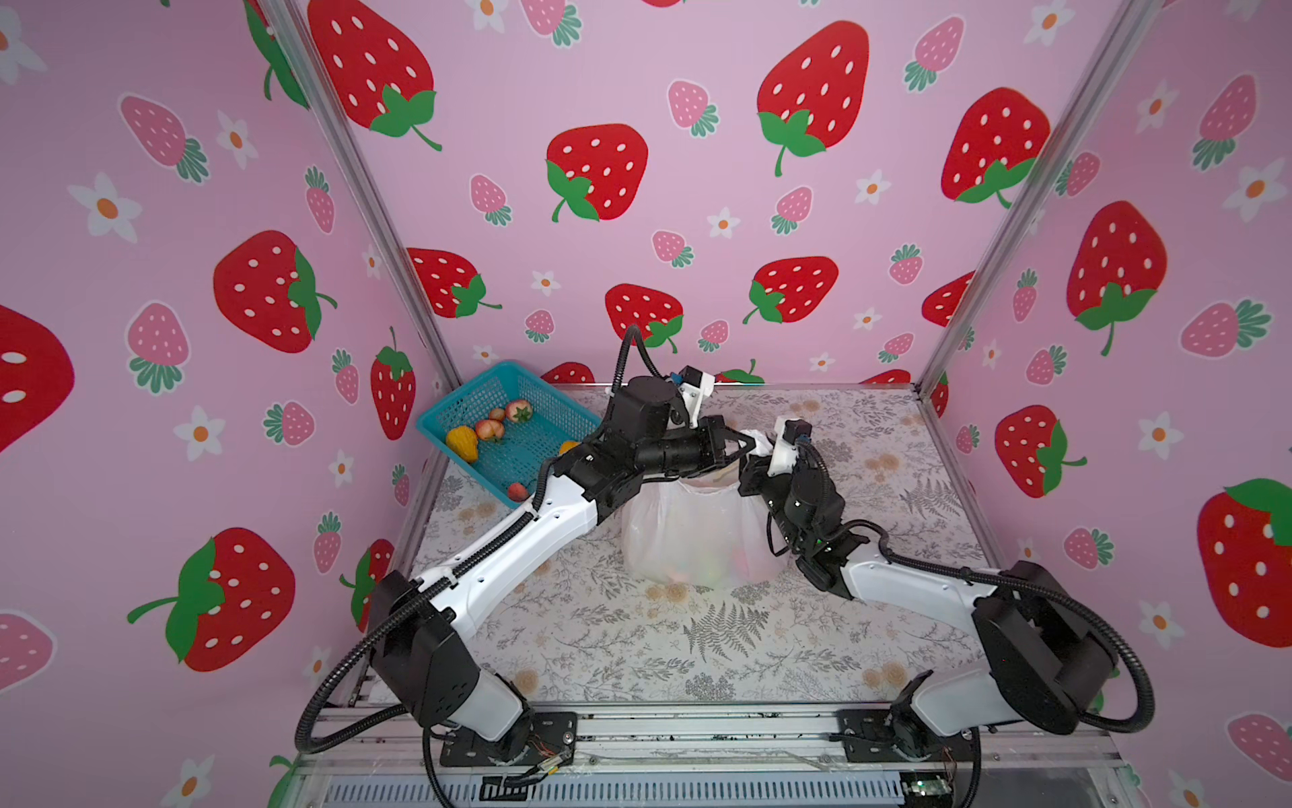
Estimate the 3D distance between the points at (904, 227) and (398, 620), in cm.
149.9
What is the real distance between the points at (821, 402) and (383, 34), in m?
1.071
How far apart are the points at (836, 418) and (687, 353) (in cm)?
39.3
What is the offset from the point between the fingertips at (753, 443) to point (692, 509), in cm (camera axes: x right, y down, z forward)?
-8.5, 10.3, 5.9
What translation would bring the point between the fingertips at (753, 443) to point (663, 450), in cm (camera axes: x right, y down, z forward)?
-12.9, 0.8, -9.1
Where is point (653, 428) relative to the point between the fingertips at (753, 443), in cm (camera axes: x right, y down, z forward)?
-13.9, -2.0, -12.7
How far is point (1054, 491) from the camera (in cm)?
86.3
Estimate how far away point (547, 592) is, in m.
0.907
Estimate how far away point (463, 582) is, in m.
0.443
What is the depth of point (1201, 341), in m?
0.620
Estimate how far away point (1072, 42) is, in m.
0.743
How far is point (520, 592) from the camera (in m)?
0.905
